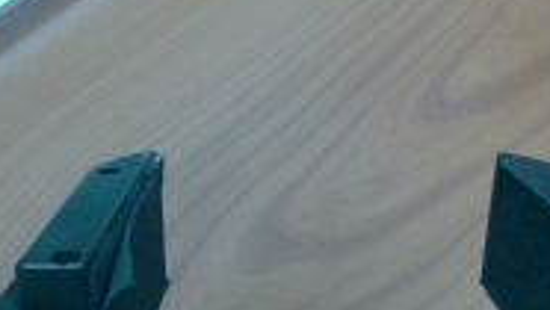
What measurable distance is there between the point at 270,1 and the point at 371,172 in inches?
2.88

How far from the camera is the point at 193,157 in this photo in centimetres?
20.3

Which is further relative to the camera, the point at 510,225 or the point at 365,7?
the point at 365,7

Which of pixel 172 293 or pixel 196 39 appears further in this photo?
pixel 196 39

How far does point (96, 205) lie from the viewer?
85 millimetres

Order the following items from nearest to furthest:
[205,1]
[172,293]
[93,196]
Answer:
[93,196], [172,293], [205,1]

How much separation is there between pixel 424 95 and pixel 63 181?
0.12m

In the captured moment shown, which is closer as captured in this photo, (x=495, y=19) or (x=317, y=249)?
(x=317, y=249)

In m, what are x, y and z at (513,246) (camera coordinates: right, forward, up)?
(0.035, 0.094, -0.013)

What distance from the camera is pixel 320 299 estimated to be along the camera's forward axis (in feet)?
0.61

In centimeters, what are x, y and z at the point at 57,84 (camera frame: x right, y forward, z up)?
(-7.2, 21.2, 2.3)

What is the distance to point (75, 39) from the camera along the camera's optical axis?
0.22m

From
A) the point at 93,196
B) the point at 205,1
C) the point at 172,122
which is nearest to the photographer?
the point at 93,196

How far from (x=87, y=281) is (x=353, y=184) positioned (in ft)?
0.45

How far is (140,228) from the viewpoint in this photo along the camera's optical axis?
0.09 metres

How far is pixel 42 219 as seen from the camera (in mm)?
192

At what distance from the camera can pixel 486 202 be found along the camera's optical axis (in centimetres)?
20.0

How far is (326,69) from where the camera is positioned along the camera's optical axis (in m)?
0.22

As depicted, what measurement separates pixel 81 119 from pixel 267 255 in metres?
0.07

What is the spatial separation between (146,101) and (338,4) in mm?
77

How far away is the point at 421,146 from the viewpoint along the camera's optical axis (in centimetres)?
20.8

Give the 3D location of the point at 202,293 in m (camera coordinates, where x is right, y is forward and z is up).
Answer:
(-0.021, 0.185, -0.040)

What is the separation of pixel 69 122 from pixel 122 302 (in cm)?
13.8
